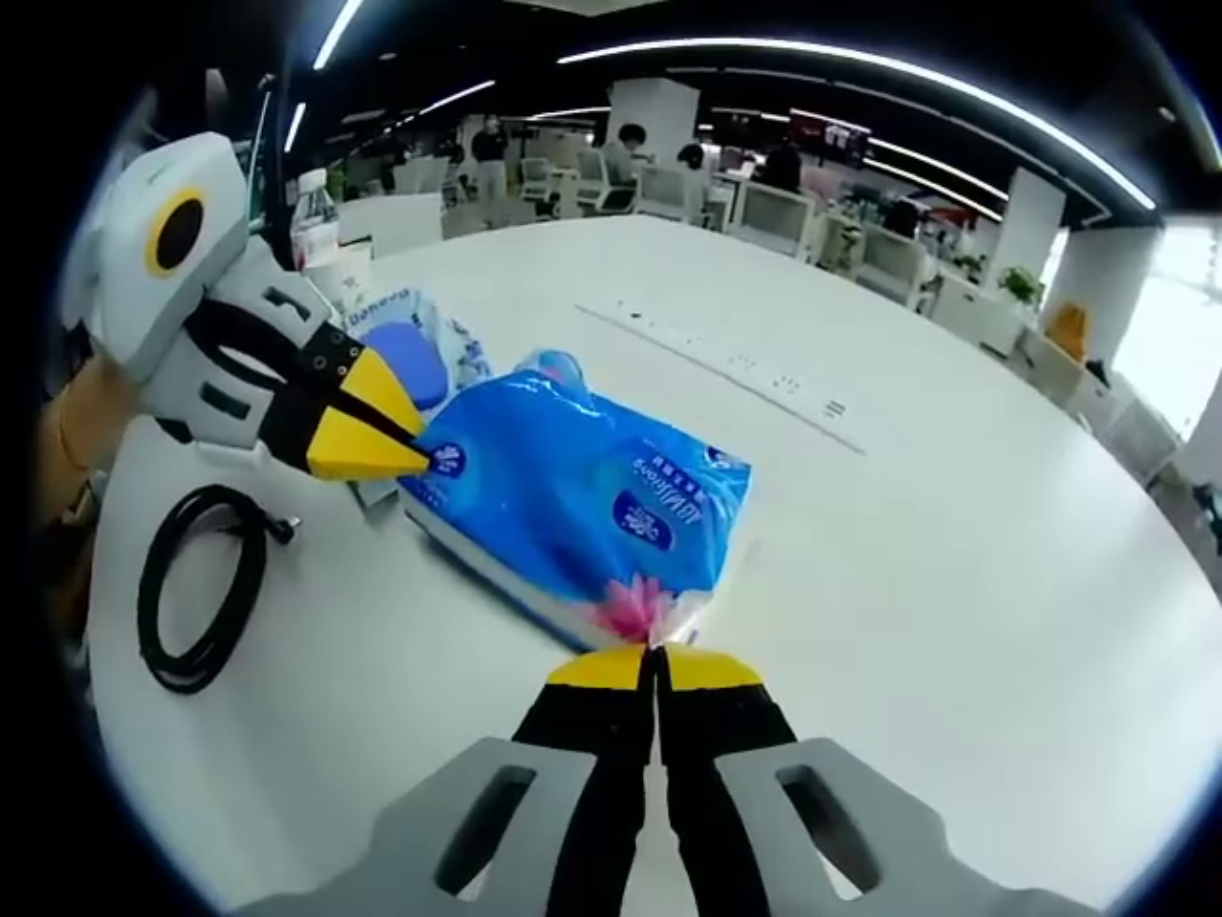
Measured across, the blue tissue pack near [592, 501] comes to 7.9 centimeters.
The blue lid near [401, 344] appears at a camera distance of 25.1 centimeters.
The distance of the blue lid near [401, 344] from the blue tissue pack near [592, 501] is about 22.9 centimeters.
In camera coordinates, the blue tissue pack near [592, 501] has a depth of 12.6 centimeters.
